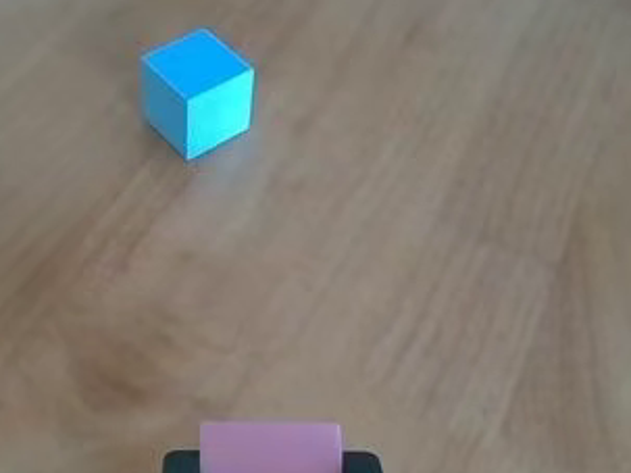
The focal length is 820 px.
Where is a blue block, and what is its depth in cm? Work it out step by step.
Position in the image: (196, 80)
Endpoints: (146, 117), (251, 65)
Size in pixels = sqrt((251 - 146)^2 + (117 - 65)^2) = 117 px
True size ≈ 4.5 cm
Distance from the camera = focal length * true size / size in pixels = 820 * 4.5 / 117 = 31.5 cm
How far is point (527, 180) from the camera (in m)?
0.315
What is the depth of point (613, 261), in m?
0.293
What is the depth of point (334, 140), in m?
0.324
